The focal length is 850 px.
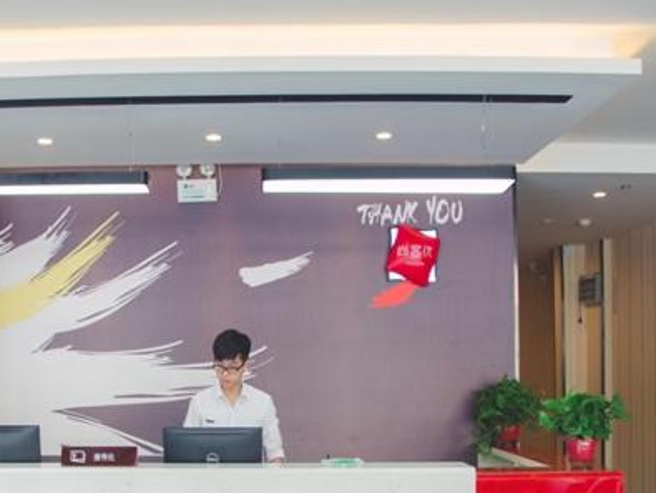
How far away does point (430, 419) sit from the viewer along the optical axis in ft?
19.5

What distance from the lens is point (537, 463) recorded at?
174 inches

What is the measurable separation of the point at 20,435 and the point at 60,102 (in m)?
1.72

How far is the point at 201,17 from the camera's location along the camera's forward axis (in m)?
3.97

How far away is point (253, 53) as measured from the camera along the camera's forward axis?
4320mm

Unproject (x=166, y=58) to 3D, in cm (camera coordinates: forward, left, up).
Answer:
(418, 79, 91)

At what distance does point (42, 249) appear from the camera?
579cm

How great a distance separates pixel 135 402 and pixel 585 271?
558 cm

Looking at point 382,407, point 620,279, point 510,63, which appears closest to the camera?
point 510,63

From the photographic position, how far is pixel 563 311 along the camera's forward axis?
962 cm

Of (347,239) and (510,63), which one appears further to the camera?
(347,239)

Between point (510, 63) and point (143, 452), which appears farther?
point (143, 452)

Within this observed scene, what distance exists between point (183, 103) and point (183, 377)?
6.96 ft

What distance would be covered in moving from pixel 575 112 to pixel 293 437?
8.98 ft

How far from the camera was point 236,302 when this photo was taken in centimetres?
588

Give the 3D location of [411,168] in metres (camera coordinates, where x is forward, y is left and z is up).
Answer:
(4.51, -0.41, 0.39)

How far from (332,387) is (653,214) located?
364cm

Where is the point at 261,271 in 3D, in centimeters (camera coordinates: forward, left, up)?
(593, 47, -18)

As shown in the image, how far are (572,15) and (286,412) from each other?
309cm

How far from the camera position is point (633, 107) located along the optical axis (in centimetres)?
543

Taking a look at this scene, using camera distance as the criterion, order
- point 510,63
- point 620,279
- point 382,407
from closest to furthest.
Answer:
point 510,63 → point 382,407 → point 620,279

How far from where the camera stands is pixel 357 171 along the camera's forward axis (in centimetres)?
444

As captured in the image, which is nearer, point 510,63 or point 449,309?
point 510,63
